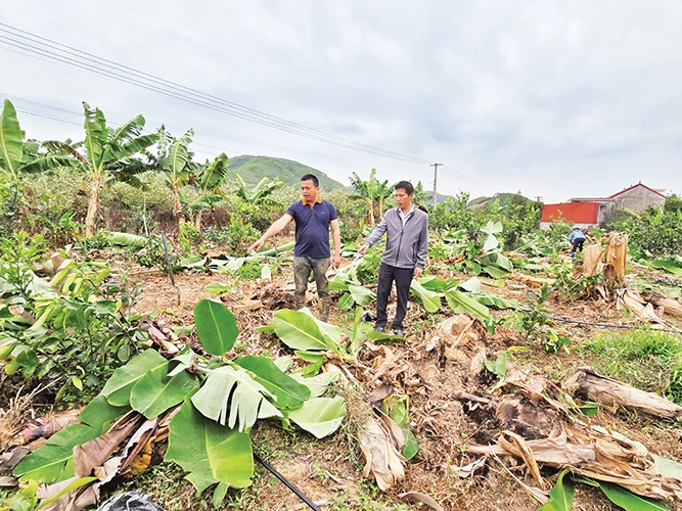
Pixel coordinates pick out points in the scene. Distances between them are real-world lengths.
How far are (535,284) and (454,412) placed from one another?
507cm

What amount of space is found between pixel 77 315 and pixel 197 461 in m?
1.25

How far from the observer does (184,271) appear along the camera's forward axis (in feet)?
23.8

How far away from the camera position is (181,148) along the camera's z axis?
1053cm

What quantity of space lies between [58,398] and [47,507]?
34.4 inches

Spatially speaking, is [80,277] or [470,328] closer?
[80,277]

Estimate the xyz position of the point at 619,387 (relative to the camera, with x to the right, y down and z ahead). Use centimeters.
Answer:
(229, 109, 249)

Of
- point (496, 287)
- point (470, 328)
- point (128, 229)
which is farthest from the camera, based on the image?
point (128, 229)

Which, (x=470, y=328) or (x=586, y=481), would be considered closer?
(x=586, y=481)

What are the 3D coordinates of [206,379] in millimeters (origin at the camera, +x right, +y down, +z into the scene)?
(-905, 844, 2221)

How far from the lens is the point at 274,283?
499 cm

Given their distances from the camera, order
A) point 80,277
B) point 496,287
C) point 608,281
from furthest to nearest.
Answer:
point 496,287, point 608,281, point 80,277

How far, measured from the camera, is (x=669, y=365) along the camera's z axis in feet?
9.09

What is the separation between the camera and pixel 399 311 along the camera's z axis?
12.8 ft

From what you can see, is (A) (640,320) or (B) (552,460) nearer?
(B) (552,460)

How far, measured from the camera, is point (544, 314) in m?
3.64

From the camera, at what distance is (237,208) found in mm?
12443

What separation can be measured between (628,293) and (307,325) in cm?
509

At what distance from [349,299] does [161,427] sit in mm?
2921

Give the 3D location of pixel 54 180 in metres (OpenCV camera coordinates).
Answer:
(-9.92, -2.61, 11.75)

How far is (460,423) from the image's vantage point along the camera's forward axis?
2.31 meters

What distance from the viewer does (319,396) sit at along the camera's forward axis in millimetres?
2462

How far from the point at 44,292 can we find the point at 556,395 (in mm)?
4004
